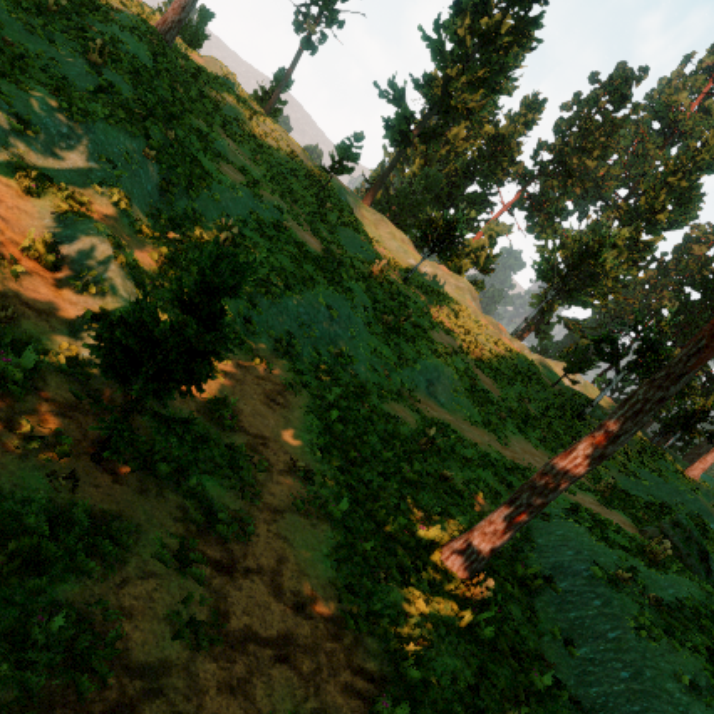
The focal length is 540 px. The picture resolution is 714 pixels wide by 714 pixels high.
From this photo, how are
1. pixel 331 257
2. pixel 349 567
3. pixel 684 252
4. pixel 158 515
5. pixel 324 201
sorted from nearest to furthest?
pixel 158 515 < pixel 349 567 < pixel 331 257 < pixel 324 201 < pixel 684 252

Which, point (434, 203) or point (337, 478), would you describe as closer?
point (337, 478)

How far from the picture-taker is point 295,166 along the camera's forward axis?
31168mm

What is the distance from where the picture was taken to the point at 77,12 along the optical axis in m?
20.0

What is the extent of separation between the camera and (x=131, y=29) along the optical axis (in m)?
21.4

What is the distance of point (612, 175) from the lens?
73.6m

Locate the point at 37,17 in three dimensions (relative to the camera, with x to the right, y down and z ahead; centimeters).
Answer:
(-1030, -1075, 1745)

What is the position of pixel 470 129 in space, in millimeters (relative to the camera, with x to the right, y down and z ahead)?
(12341, -25445, 67496)

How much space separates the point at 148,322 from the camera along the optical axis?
636 centimetres

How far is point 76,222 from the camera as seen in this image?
36.2 feet

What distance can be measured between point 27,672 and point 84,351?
5710 mm

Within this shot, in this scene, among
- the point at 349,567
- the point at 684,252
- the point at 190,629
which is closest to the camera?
the point at 190,629

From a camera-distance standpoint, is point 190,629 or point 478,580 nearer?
point 190,629

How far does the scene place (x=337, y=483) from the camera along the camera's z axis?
11.4 meters

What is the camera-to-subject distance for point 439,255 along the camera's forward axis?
1329 inches

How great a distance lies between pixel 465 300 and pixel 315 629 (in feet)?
112

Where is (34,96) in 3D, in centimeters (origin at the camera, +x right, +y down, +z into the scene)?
(-785, -624, 1294)

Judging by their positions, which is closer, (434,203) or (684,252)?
(434,203)

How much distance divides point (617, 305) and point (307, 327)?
65266mm

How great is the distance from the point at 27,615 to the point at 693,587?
48.8ft

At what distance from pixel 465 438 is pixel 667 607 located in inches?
290

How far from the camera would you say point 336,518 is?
33.5ft

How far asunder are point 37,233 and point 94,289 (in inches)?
76.0
